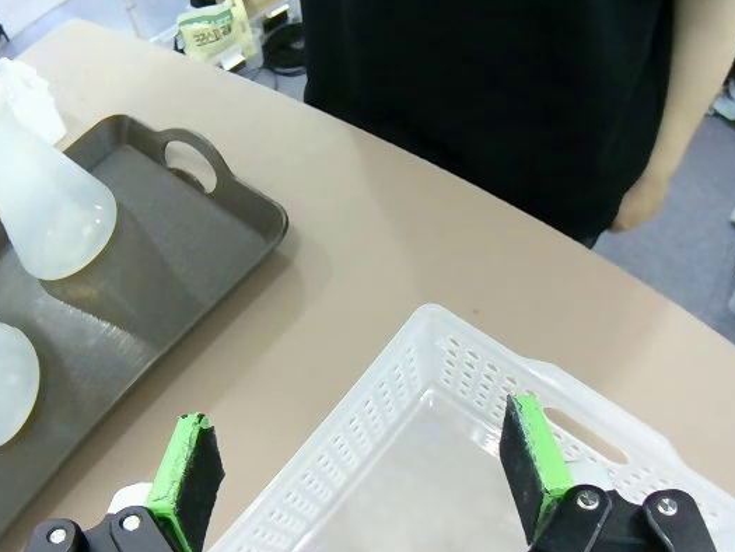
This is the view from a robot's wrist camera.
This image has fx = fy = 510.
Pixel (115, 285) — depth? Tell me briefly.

The range from the camera to pixel (115, 285) is 39.8 centimetres.

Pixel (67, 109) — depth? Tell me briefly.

The range from the camera to pixel (67, 109) is 57.8 centimetres.

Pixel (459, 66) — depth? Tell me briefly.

The range from the camera to pixel (459, 66) is 39.4 centimetres.

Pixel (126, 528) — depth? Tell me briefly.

The range from the camera to pixel (126, 528) is 8.0 centimetres.

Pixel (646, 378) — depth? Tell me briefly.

The range from the camera to pixel (646, 378) is 31.0 centimetres.

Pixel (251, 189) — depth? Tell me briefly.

The range from the camera to pixel (251, 189) is 39.4 centimetres.

